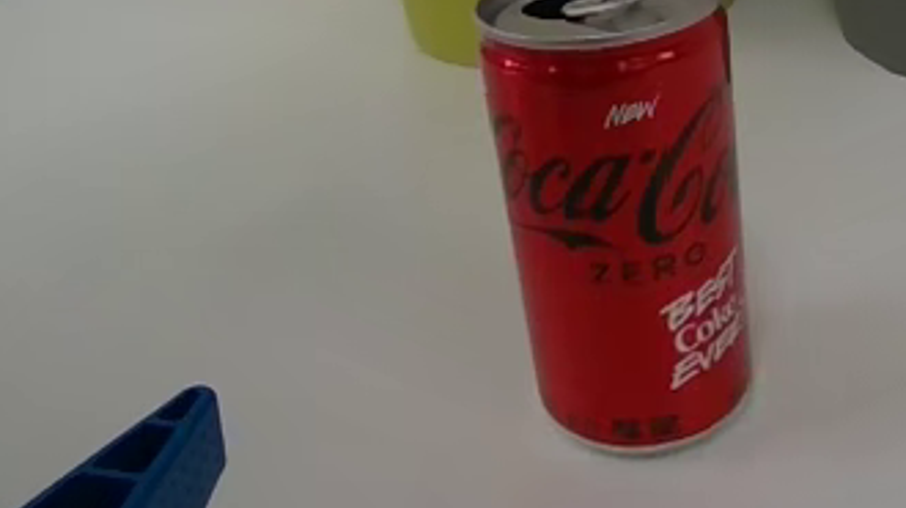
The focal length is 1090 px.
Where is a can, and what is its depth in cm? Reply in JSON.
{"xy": [610, 113], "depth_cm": 20.5}
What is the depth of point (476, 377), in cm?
27.7
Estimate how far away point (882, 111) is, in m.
0.390
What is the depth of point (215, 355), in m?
0.299
